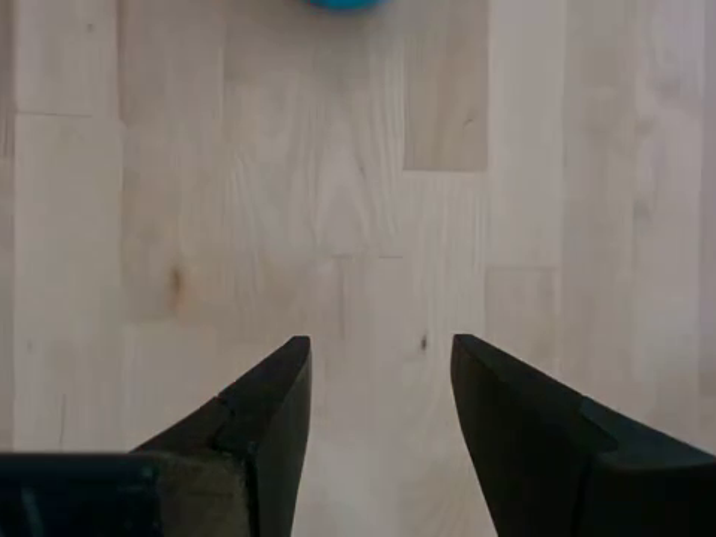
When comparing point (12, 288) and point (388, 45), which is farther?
point (388, 45)

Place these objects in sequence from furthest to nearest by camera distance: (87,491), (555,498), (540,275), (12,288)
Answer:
1. (540,275)
2. (12,288)
3. (555,498)
4. (87,491)

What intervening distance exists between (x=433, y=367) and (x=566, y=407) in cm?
19.1

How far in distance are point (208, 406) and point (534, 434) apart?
0.048m

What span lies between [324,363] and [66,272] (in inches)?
5.16

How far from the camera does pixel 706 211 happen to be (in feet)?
0.978

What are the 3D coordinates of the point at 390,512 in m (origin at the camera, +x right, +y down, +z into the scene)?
(0.017, 0.129, 0.255)

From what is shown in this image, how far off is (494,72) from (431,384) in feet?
0.565

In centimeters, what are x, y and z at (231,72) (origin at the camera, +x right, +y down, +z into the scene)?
(-6.2, -9.7, 23.4)

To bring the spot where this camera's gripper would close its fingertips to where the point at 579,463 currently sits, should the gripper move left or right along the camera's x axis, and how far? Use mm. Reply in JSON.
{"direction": "right", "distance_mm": 23}

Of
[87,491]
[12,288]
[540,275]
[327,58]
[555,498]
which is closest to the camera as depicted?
[87,491]

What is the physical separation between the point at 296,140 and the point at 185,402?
14.0 cm

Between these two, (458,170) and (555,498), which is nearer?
(555,498)

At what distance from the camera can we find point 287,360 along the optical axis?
0.089 metres

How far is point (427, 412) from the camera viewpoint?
0.259 meters

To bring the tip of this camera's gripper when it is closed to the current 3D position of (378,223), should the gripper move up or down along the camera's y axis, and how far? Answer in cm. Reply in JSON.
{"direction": "up", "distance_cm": 4.3}

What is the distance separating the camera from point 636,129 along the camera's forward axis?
287 mm

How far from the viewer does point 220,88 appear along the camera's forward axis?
9.17 inches

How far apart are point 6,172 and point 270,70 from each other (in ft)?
0.434

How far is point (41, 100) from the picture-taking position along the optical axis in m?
0.214

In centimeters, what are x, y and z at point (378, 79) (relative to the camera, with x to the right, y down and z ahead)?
(1.0, -9.8, 25.1)

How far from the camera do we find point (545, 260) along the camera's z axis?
27.4 centimetres

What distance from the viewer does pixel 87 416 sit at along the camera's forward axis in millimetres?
220

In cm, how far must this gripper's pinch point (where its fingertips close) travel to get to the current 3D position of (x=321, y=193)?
14.9

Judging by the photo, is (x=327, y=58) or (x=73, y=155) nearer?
(x=73, y=155)

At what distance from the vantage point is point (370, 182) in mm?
251

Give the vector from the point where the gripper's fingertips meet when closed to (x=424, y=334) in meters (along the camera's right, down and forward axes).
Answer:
(0.030, 0.016, 0.149)
